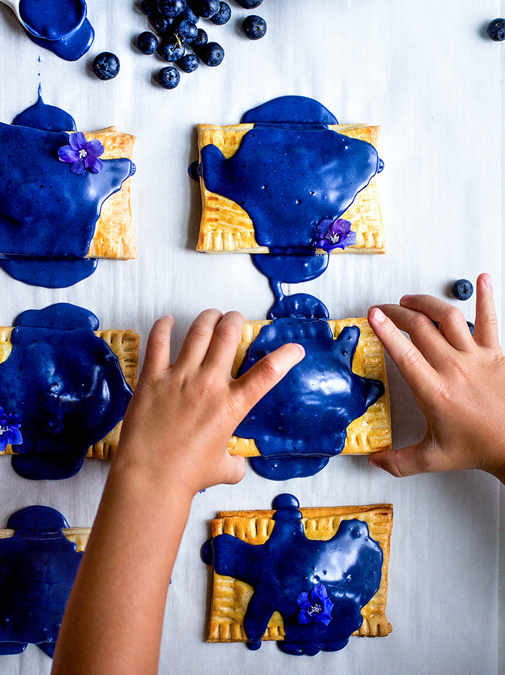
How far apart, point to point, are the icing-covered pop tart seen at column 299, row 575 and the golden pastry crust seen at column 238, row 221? 22.2 cm.
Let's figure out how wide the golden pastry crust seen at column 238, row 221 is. 11.1 cm.
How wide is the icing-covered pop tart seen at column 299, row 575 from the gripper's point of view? 11.0 cm.
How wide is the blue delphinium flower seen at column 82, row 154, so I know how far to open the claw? 2.8 cm.
